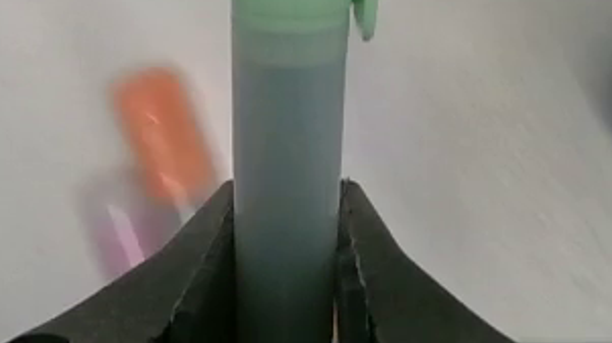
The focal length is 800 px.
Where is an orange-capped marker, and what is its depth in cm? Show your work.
Location: (155, 114)
Edge pixels: (135, 152), (197, 128)
Apparent span = sqrt((197 - 135)^2 + (152 - 128)^2) = 66 px
Real span: about 2.3 cm
Depth = focal length * real span / apparent span = 800 * 2.3 / 66 = 27.9 cm
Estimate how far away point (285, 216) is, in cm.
10.9
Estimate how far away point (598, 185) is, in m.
0.269
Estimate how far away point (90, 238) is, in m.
0.287
